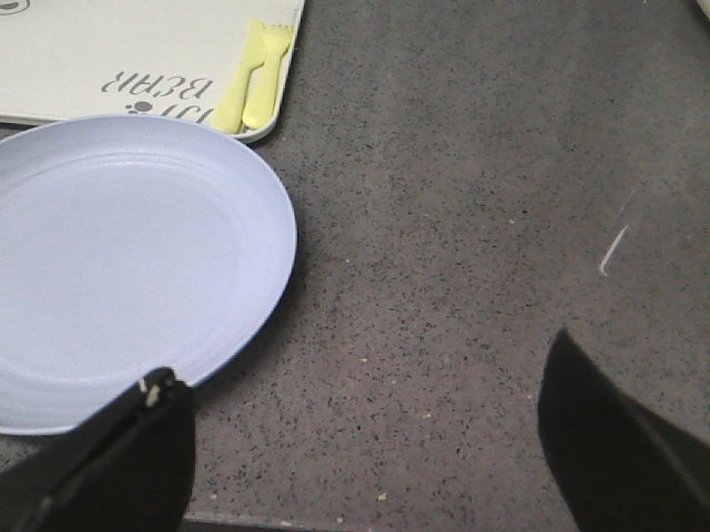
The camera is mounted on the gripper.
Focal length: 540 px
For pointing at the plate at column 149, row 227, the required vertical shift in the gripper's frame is down.
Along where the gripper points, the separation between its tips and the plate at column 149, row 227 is 9.3 inches.
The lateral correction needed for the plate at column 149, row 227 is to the left.
